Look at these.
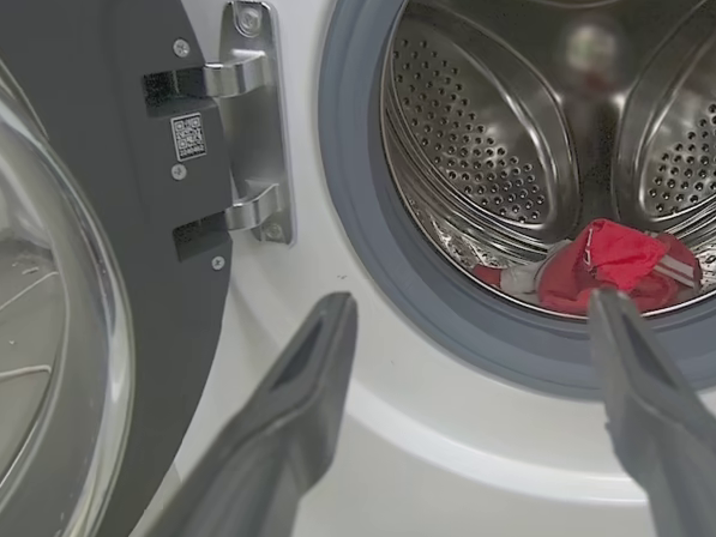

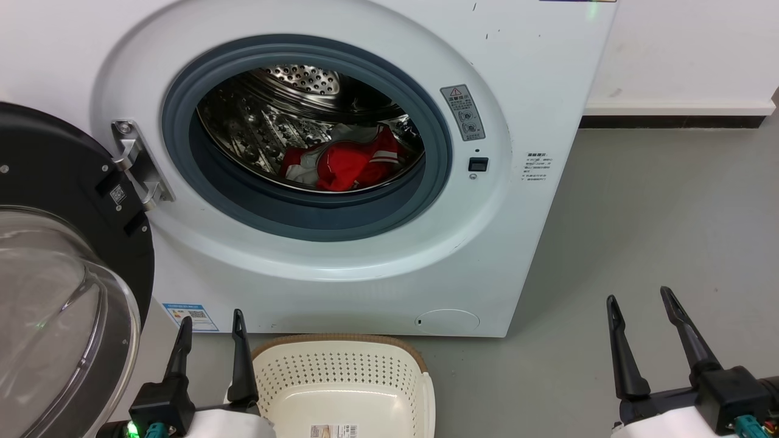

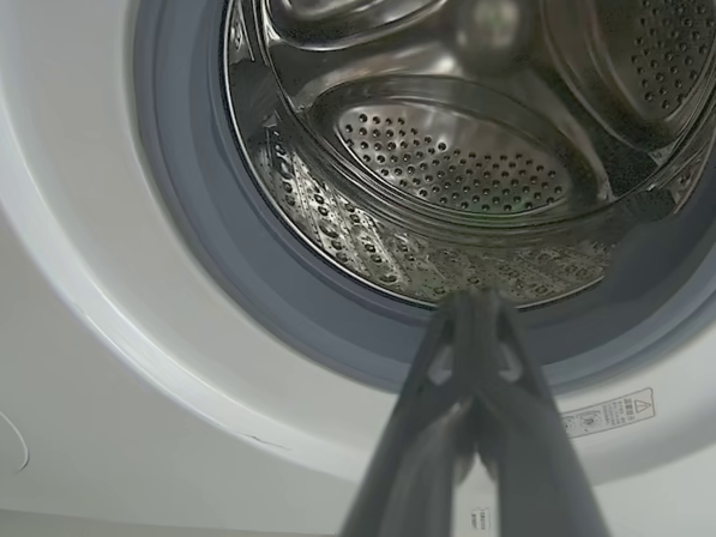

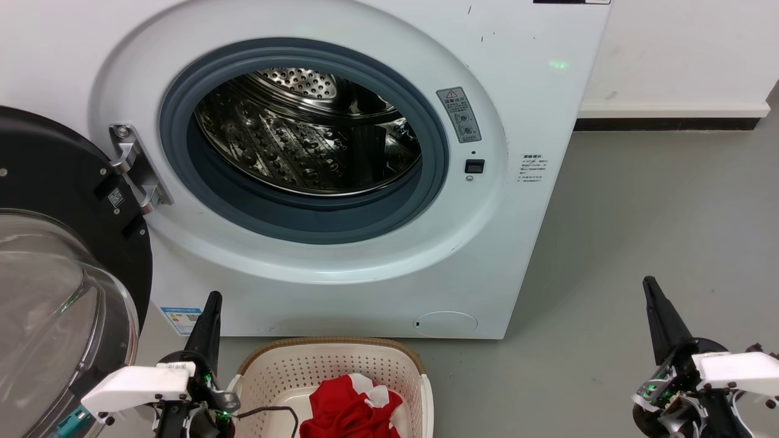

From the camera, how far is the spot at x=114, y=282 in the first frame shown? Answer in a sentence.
The camera depth at the spot at x=114, y=282 in the first frame shown is 20.8 centimeters.

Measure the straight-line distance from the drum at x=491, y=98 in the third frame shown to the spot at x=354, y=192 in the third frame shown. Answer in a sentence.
From the drum at x=491, y=98 in the third frame shown to the spot at x=354, y=192 in the third frame shown it is 20.0 centimeters.

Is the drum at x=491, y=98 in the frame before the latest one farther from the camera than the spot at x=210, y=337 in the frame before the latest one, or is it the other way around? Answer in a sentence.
Comparing the drum at x=491, y=98 in the frame before the latest one with the spot at x=210, y=337 in the frame before the latest one, the object at greater depth is the drum at x=491, y=98 in the frame before the latest one.

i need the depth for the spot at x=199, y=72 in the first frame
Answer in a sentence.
The picture puts the spot at x=199, y=72 in the first frame at a depth of 31.2 centimeters.

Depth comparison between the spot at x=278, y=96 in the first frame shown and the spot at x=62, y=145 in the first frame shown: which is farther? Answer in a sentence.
Depth comparison of the spot at x=278, y=96 in the first frame shown and the spot at x=62, y=145 in the first frame shown: the farther is the spot at x=278, y=96 in the first frame shown.

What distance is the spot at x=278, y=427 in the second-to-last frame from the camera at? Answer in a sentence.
Seen from the camera, the spot at x=278, y=427 in the second-to-last frame lies at a depth of 43.8 centimeters.

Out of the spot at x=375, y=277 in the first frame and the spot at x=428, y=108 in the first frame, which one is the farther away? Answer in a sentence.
When the spot at x=375, y=277 in the first frame and the spot at x=428, y=108 in the first frame are compared by camera distance, the farther is the spot at x=428, y=108 in the first frame.

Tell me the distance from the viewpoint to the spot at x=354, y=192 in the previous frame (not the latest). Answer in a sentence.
The range from the camera to the spot at x=354, y=192 in the previous frame (not the latest) is 74.1 centimeters.

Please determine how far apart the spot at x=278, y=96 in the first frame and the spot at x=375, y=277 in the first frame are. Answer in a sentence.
A straight line from the spot at x=278, y=96 in the first frame to the spot at x=375, y=277 in the first frame would be 12.4 centimeters long.

